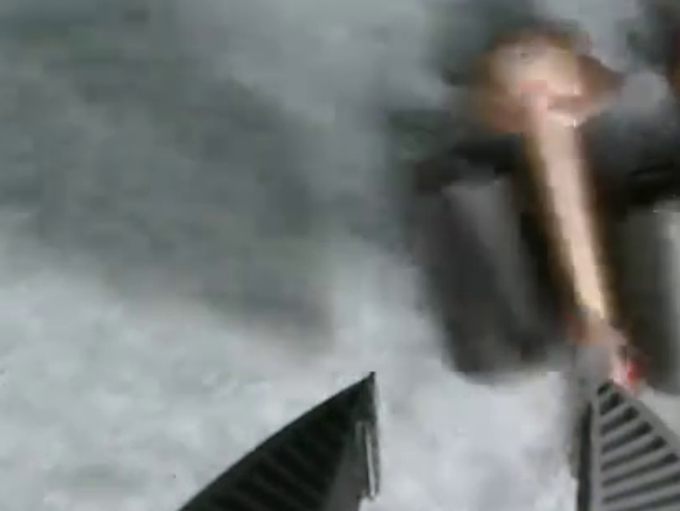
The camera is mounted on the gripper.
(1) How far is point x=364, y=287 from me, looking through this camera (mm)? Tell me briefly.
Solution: Looks like 125 mm.
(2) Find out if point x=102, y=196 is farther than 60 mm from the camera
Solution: yes
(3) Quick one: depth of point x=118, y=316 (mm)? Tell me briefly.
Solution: The camera is 133 mm from point x=118, y=316.
